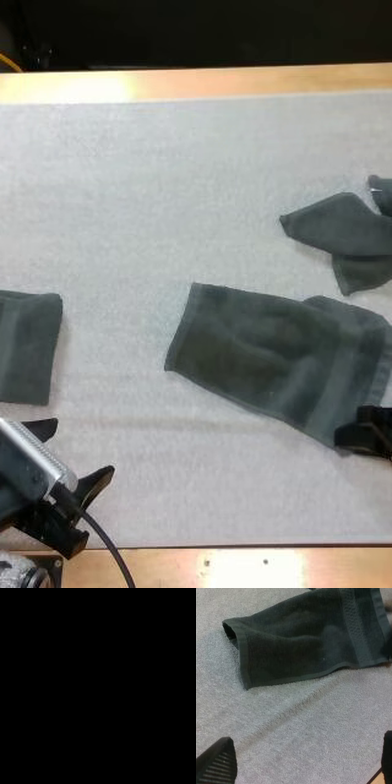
Quick one: depth of the point at column 323, row 720 in meters? Just the number.
0.372

For my depth test, please say which of the point at column 390, row 643 and the point at column 293, row 765 is the farther object.
point at column 390, row 643

Compared with the spread towel @ column 313, row 637, is the point at column 265, row 729 farther from the camera?
No.

